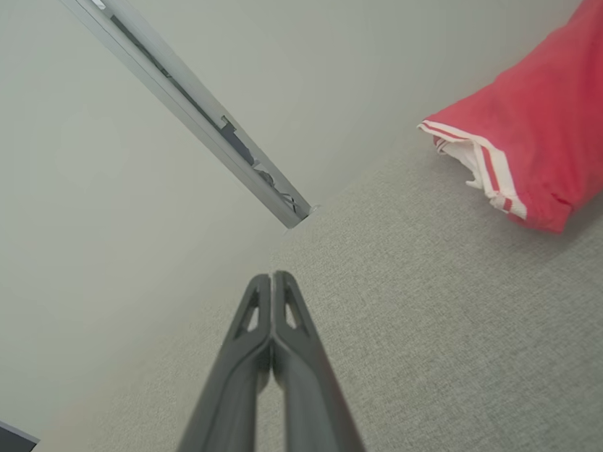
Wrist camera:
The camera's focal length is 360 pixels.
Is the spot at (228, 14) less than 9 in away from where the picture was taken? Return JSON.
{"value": false}
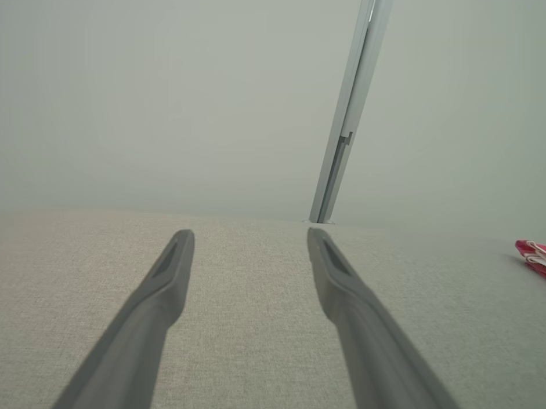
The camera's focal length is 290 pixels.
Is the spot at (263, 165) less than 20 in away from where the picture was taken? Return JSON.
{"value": false}
